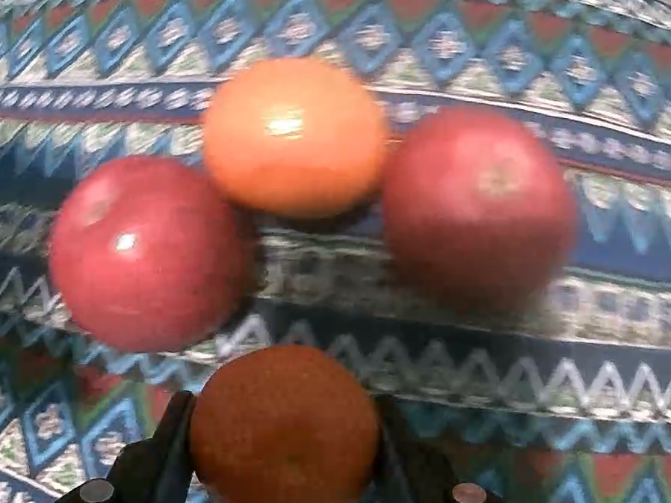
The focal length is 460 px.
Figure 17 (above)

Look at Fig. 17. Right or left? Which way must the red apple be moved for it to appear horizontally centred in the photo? Right.
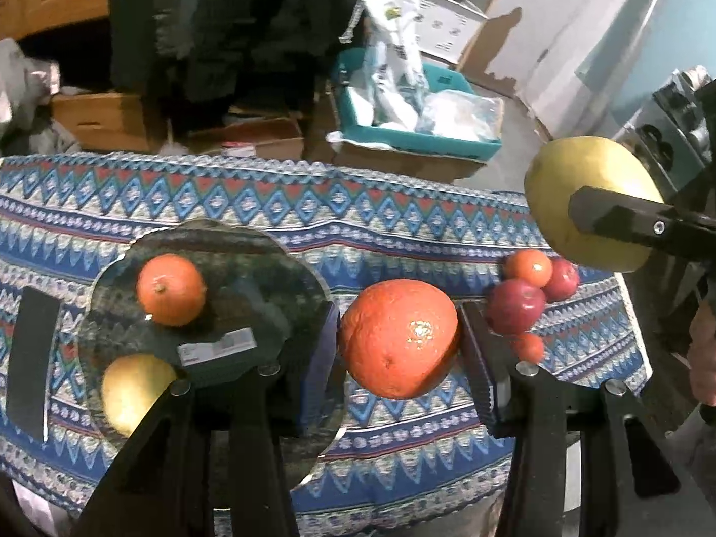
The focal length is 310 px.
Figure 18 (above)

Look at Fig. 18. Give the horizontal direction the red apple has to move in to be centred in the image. Left.
